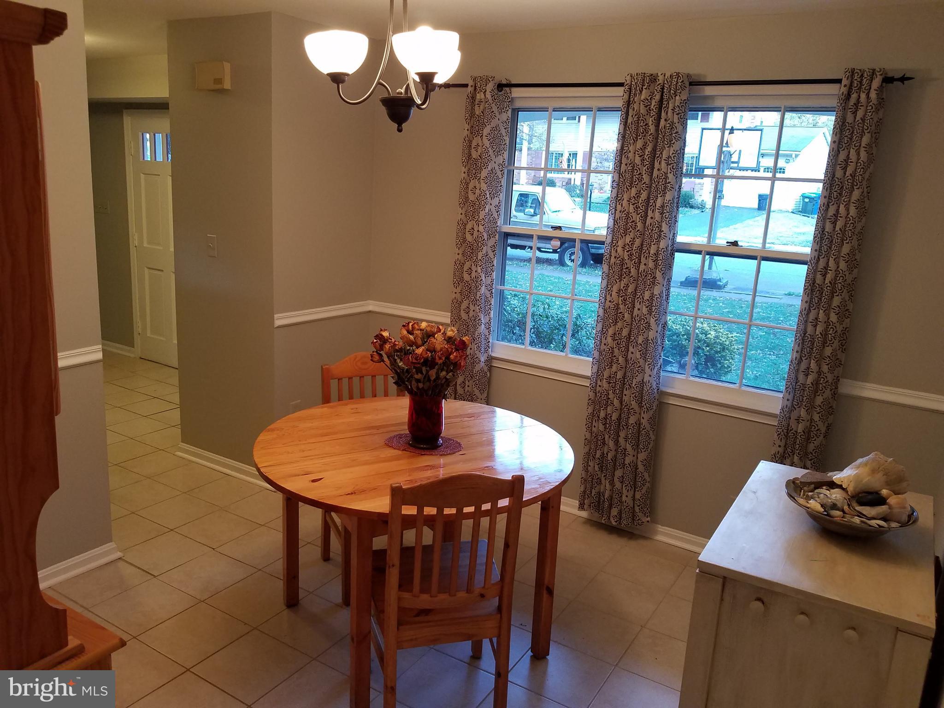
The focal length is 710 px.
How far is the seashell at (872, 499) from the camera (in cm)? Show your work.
Edges: (853, 499), (887, 499)
Actual size: about 8.4 cm
Apparent size = 887 - 853 = 34 px
Distance = focal length * actual size / apparent size = 710 * 8.4 / 34 = 175.4 cm
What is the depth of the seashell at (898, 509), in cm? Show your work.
Edges: (901, 495), (901, 525)
Actual size: about 7.3 cm
Apparent size = 525 - 495 = 30 px
Distance = focal length * actual size / apparent size = 710 * 7.3 / 30 = 172.8 cm
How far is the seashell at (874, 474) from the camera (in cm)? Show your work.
Edges: (829, 474), (906, 471)
Actual size: about 21.3 cm
Apparent size = sqrt((906 - 829)^2 + (474 - 471)^2) = 77 px
Distance = focal length * actual size / apparent size = 710 * 21.3 / 77 = 196.4 cm
